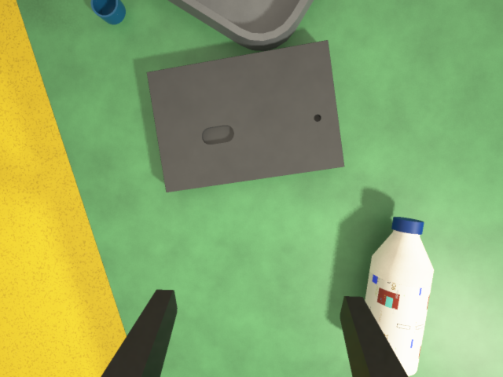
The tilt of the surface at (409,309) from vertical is 87°.
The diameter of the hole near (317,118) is 0.3 in.
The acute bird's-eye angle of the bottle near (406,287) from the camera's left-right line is 83°.
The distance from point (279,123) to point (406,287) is 8.4 in.
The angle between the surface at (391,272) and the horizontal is 39°.
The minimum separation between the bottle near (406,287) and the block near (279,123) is 3.0 in.
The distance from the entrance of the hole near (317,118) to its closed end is 0.3 in.
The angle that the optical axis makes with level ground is 84°.
